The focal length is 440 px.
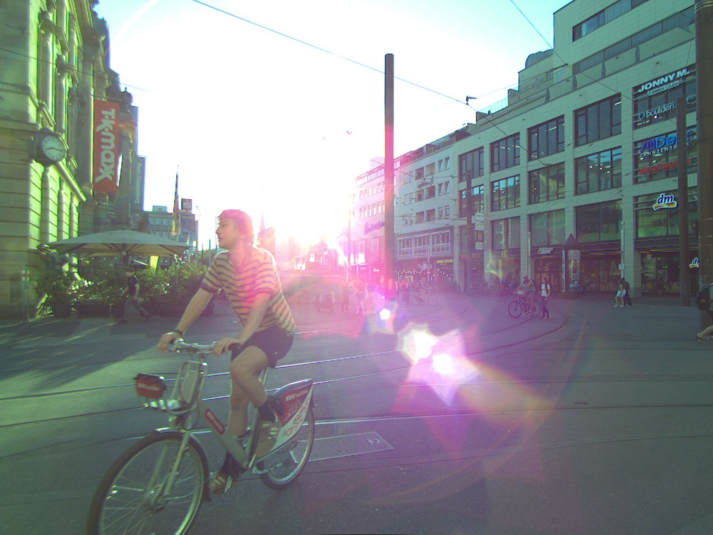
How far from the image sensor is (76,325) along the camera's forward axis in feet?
41.4

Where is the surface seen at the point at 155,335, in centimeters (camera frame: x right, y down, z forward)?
(-512, 168, 1132)

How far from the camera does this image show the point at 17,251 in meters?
14.8

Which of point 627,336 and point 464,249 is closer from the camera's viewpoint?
point 627,336

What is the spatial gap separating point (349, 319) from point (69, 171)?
2099cm

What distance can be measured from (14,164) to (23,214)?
1.57m

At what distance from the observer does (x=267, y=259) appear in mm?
2788

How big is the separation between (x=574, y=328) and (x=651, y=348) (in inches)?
144

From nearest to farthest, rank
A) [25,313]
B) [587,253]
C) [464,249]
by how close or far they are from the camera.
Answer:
[25,313] → [587,253] → [464,249]

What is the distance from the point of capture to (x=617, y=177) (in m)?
36.7

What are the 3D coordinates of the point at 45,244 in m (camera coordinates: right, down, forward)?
(-12.06, -0.85, 17.37)

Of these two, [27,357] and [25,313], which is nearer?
[27,357]

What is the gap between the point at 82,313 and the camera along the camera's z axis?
48.9 feet

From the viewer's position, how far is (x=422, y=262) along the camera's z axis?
206 feet

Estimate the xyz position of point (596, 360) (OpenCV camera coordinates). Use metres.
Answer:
(4.26, 1.57, 7.65)

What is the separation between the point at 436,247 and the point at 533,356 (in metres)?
51.8

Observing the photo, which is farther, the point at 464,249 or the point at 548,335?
the point at 464,249

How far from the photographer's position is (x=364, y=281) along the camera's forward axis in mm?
19115

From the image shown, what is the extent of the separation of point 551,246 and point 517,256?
9.19 meters

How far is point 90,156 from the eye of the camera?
3009cm

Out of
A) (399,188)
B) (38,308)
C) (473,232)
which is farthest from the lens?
(399,188)

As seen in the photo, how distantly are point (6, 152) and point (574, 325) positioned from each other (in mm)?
18751

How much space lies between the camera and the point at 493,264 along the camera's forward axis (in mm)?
51126
